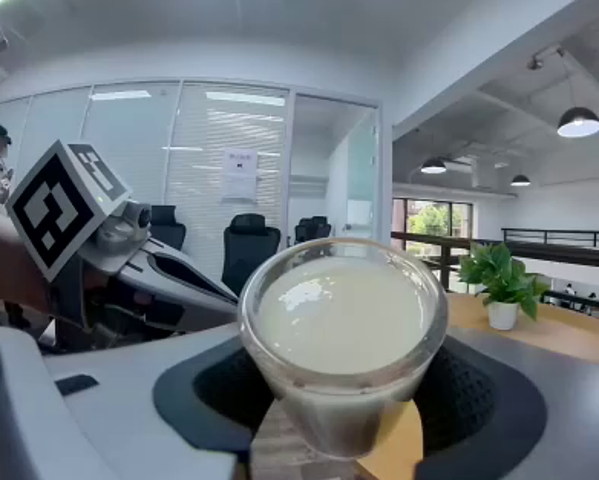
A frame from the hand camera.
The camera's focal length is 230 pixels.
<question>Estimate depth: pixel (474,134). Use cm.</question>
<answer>408.2 centimetres</answer>
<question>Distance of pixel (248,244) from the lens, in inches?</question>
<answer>78.0 inches</answer>
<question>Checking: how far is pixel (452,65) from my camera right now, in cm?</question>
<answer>120.8 centimetres</answer>
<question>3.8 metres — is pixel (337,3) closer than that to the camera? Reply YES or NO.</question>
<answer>YES</answer>
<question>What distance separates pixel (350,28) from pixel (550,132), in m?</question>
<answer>5.158 metres</answer>
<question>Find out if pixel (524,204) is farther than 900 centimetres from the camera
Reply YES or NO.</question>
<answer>NO</answer>
